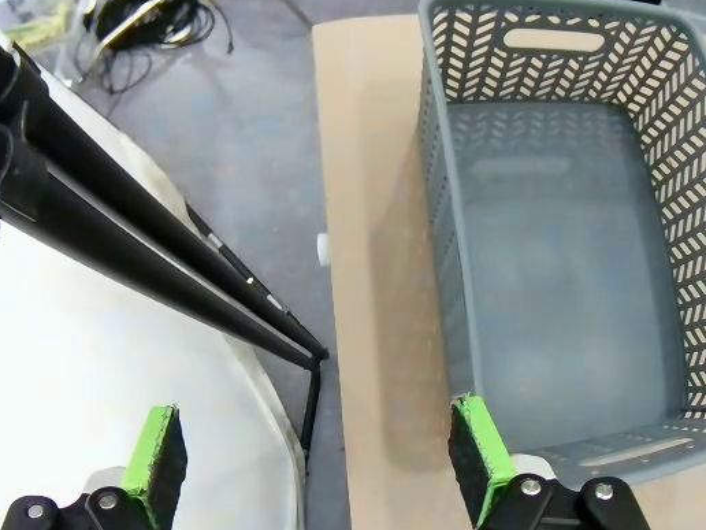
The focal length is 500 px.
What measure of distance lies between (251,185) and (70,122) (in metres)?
1.187

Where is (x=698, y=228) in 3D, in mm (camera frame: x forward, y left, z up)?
(320, -267, 30)

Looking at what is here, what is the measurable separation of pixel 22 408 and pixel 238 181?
1014 mm

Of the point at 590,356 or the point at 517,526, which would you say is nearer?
the point at 517,526

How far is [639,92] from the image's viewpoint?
1.212 ft

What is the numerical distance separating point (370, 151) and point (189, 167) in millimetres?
1110

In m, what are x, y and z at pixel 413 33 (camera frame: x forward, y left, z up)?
(0.429, -0.057, 0.216)

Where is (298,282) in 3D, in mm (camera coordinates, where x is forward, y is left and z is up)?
(1276, 139, -45)

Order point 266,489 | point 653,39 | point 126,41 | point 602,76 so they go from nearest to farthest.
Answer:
point 653,39 → point 602,76 → point 266,489 → point 126,41

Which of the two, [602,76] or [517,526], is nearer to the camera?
[517,526]

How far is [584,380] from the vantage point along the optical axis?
1.122ft

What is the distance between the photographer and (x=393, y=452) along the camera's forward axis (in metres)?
0.336

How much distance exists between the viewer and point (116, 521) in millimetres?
83

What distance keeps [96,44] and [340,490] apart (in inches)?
65.04

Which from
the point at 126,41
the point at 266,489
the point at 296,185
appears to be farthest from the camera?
the point at 126,41

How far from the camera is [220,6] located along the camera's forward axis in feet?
5.051

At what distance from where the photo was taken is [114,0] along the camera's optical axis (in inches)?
60.38

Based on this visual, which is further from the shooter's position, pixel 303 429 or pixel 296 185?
pixel 296 185

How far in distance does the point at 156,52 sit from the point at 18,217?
1617 mm

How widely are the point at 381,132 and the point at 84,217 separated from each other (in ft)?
0.878

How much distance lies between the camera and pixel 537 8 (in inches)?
11.70

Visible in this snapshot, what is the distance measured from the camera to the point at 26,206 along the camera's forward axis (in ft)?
0.492

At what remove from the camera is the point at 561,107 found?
401 mm
